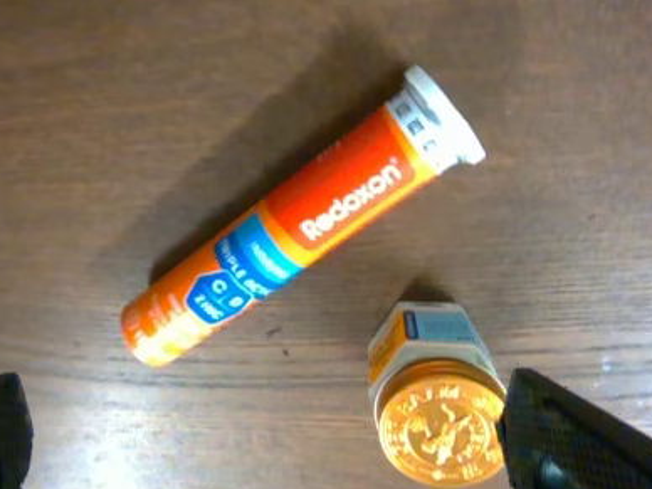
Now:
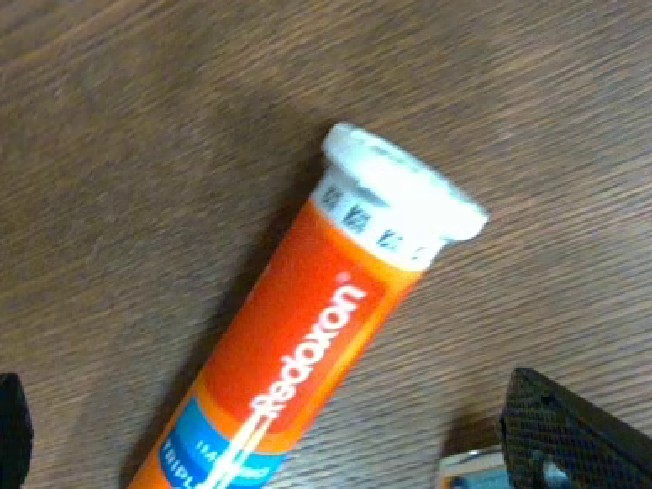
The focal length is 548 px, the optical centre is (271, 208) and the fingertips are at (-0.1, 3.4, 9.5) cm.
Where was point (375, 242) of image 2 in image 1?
[421, 145]
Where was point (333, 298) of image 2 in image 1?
[382, 171]
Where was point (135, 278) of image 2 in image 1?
[222, 126]
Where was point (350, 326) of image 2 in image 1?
[382, 194]
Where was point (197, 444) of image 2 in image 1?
[250, 243]
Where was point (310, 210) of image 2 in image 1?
[384, 113]
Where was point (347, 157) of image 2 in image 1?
[420, 86]
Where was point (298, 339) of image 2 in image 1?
[349, 191]
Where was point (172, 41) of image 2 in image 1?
out of view
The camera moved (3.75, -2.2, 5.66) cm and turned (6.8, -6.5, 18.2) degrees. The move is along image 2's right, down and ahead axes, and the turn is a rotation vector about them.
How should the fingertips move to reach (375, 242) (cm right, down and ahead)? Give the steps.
In image 1: (421, 145)
Lens distortion: small
With the camera's turn undone = (421, 145) rotated by (-6.8, 6.5, -18.2) degrees = (469, 154)
Parallax in x = 469 - 375 = 94 px
Pixels from centre = 469 - 271 = 198 px
Depth = (focal length · move right - pixels from centre · move ahead) / parallax = (548 · 3.75 - 198 · 5.66) / 94 = (2055 - 1120.68) / 94 = 934.32 / 94 = 9.9 cm
Right of the camera = (x - centre x) · depth / focal length = (375 - 271) · 9.9 / 548 = 1.9 cm
Down from the camera = (y - centre y) · depth / focal length = (242 - 208) · 9.9 / 548 = 0.6 cm
From the fingertips = (right, down, depth) - fingertips = (1.9, 0.6, 9.9) - (-0.1, 3.4, 9.5) = (2.0, -2.8, 0.4) cm
Would closing now pinch that exact spot? no
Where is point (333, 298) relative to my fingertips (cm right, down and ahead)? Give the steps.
In image 1: (382, 171)
Lens distortion: small
With the camera's turn undone = (382, 171) rotated by (-6.8, 6.5, -18.2) degrees = (439, 191)
Parallax in y = 191 - 298 = -107 px
Pixels from centre = 191 - 208 = -17 px
Depth = (focal length · move down - pixels from centre · move ahead) / parallax = (548 · (-2.2) - (-17) · 5.66) / (-107) = (-1205.6 - (-96.22)) / (-107) = -1109.38 / (-107) = 10.4 cm
Right of the camera = (x - centre x) · depth / focal length = (333 - 271) · 10.4 / 548 = 1.2 cm
Down from the camera = (y - centre y) · depth / focal length = (298 - 208) · 10.4 / 548 = 1.7 cm
From the fingertips = (right, down, depth) - fingertips = (1.2, 1.7, 10.4) - (-0.1, 3.4, 9.5) = (1.3, -1.7, 0.9) cm
Would closing now pinch that exact spot? no
